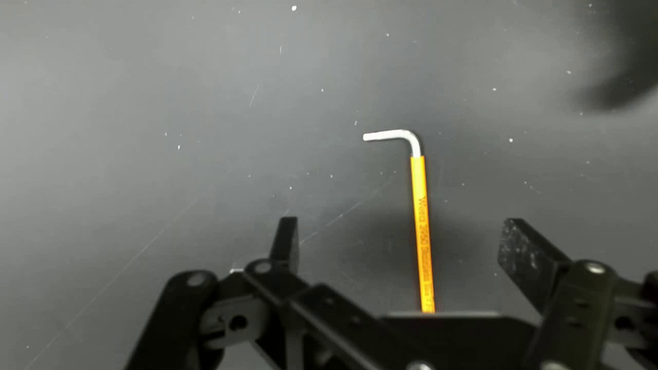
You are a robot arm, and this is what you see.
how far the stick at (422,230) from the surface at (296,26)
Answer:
14.9 cm
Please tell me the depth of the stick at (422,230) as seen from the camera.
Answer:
23.6 cm
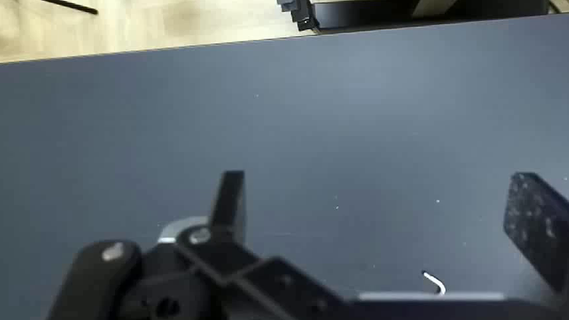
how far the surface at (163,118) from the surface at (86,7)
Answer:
96.1 cm
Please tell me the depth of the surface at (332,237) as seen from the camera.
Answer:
61.8 cm
